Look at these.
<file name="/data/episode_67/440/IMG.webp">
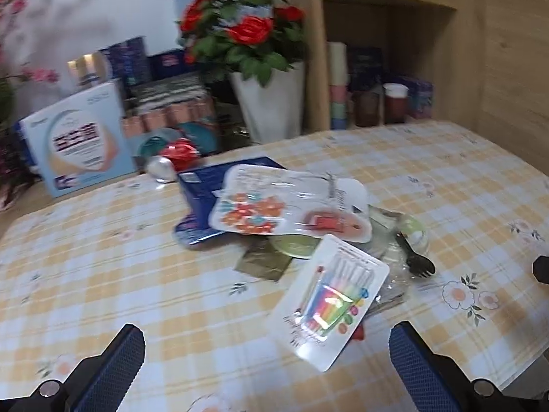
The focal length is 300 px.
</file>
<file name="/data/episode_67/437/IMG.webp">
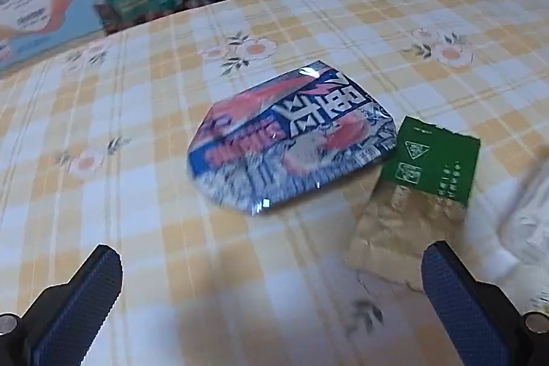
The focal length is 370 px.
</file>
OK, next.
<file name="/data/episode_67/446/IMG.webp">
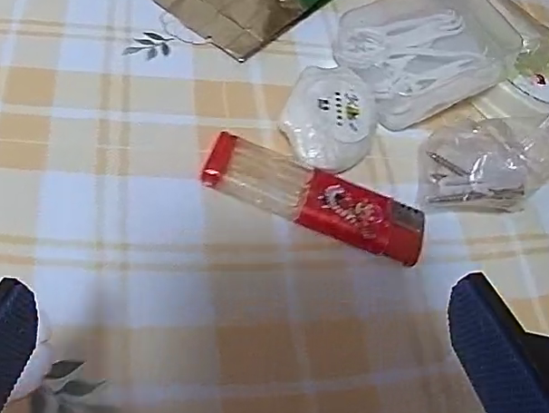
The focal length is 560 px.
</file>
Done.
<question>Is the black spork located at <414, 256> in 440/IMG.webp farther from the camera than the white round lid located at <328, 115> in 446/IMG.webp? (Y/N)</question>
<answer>Y</answer>
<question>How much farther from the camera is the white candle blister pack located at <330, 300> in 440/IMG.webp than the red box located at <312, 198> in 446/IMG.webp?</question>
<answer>5.9 cm</answer>
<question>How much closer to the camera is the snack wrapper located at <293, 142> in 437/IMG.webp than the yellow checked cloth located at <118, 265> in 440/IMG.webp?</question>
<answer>15.7 cm</answer>
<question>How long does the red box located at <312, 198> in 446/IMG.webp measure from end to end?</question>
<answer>Around 8.4 cm</answer>
